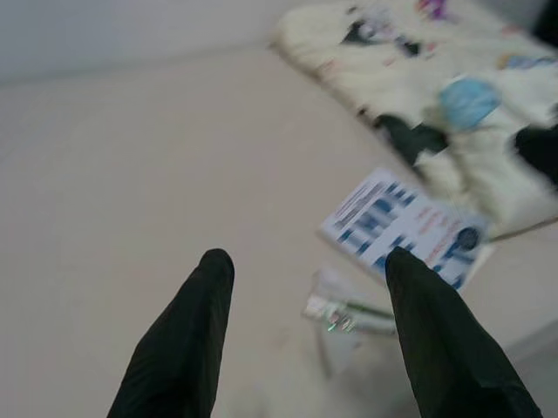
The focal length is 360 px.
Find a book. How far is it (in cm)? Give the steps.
Pixel: (386, 215)
Opposite edges: (341, 203), (475, 267)
Size in pixels = √((475 − 341)² + (267 − 203)²) = 148 px
True size ≈ 18.5 cm
Depth = focal length × true size ÷ size in pixels = 360 × 18.5 ÷ 148 = 45.0 cm
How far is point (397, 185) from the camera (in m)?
0.51
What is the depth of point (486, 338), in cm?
6.8
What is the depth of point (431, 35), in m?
0.84
